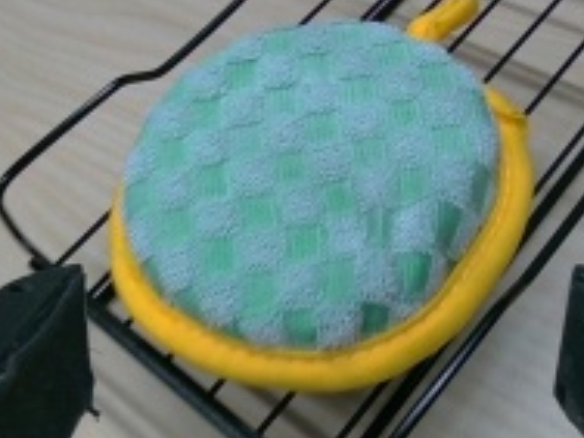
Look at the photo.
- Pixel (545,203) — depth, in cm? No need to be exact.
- 24 cm, roughly.
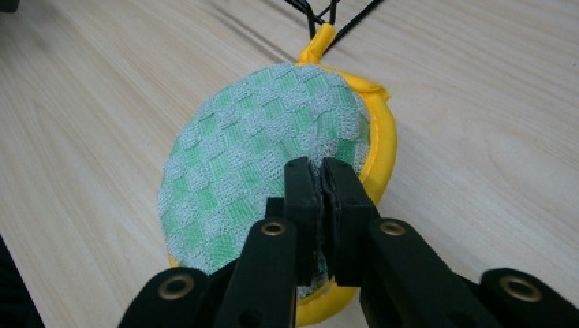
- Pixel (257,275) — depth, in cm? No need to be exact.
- 6 cm, roughly.
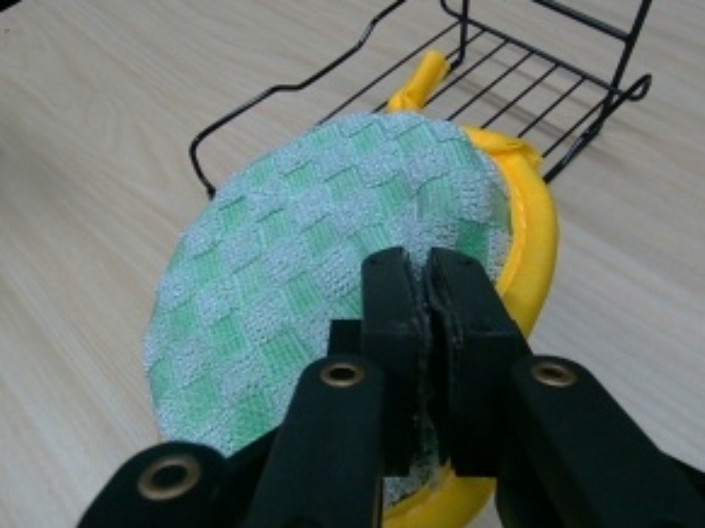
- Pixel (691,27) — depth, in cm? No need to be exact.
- 34 cm, roughly.
